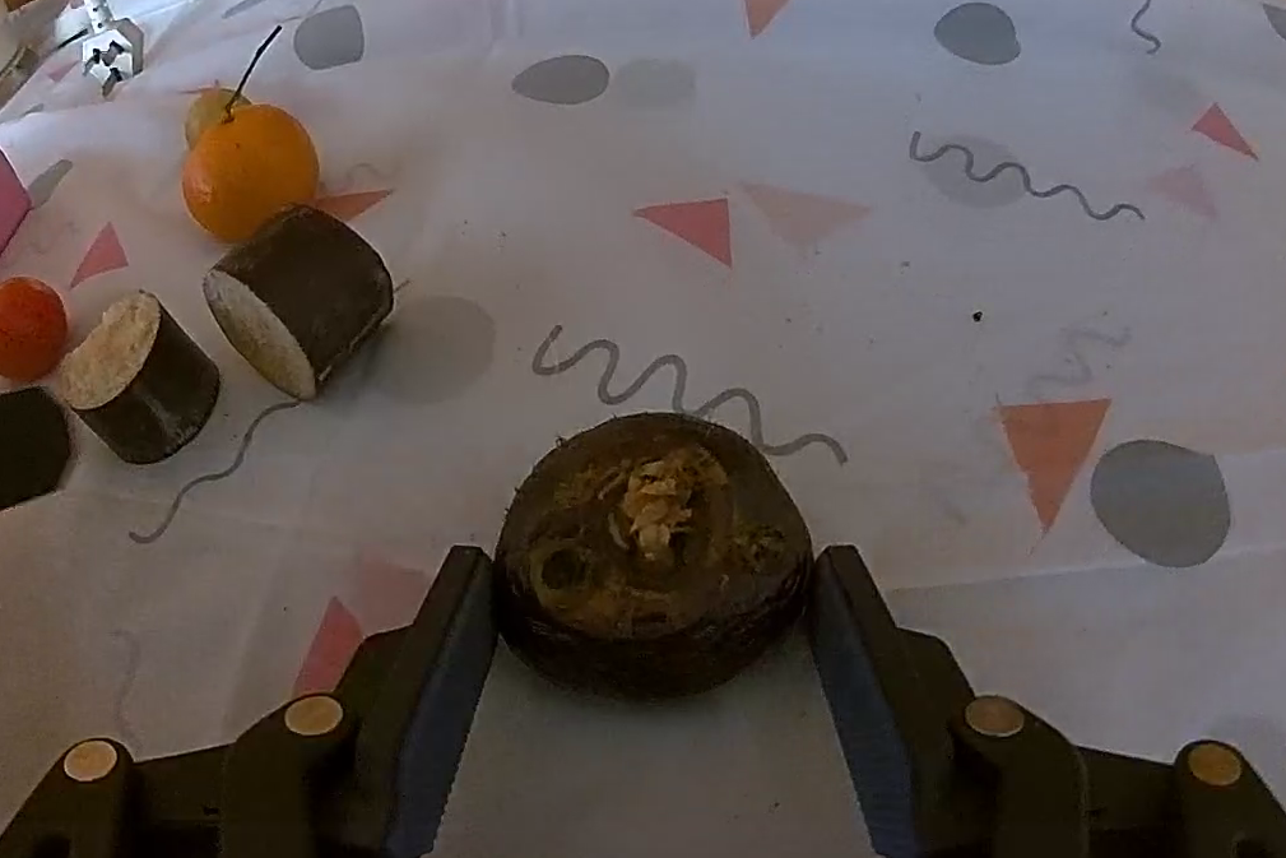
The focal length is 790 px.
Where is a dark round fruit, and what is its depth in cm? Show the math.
Location: (650, 545)
Opposite edges: (497, 555), (809, 555)
Span in the image = 809 − 497 = 312 px
Real span ≈ 4.5 cm
Depth = focal length × real span / span in the image = 790 × 4.5 / 312 = 11.4 cm
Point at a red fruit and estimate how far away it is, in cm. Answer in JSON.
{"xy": [19, 332], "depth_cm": 15.9}
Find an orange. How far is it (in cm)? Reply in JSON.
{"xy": [254, 165], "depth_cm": 18.5}
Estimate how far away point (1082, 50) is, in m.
0.223
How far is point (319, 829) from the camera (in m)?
0.060
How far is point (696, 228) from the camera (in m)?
0.185
